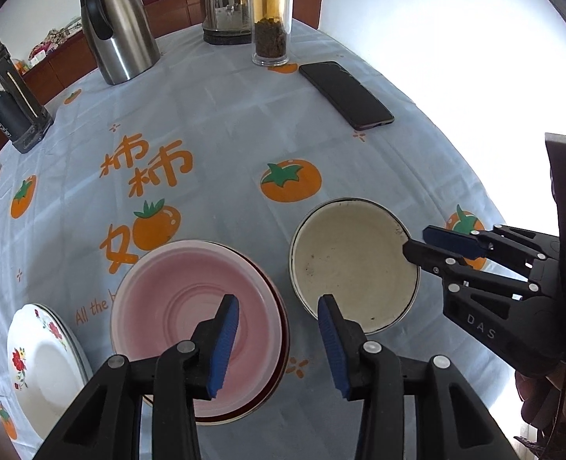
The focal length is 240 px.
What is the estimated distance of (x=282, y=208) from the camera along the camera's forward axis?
0.234m

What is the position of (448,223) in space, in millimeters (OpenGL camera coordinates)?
(198, 10, -238)

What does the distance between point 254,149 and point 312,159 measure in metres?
0.066

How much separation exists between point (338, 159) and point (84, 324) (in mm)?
340

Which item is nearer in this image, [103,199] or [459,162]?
[103,199]

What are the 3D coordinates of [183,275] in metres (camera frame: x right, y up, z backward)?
(-0.074, -0.034, -0.167)

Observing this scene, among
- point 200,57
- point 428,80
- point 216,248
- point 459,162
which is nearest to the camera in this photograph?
point 216,248

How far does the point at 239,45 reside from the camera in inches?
14.64

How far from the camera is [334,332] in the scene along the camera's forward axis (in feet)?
0.292

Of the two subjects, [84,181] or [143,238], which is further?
[84,181]

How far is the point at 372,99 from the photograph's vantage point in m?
0.301

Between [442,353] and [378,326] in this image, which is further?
[442,353]

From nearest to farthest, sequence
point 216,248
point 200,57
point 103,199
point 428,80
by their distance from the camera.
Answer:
point 216,248 → point 103,199 → point 200,57 → point 428,80

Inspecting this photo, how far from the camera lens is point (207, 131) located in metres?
0.271

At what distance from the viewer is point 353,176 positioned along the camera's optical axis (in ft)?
0.832

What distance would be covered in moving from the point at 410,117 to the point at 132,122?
16.49 inches

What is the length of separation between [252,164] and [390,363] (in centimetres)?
23.1

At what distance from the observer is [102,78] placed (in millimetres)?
352

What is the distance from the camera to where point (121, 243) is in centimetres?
21.3

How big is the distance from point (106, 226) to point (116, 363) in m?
0.220

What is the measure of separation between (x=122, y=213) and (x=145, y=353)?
162 mm

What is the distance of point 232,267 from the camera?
0.150 m

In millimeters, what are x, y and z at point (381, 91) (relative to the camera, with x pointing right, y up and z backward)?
(163, 228, -324)
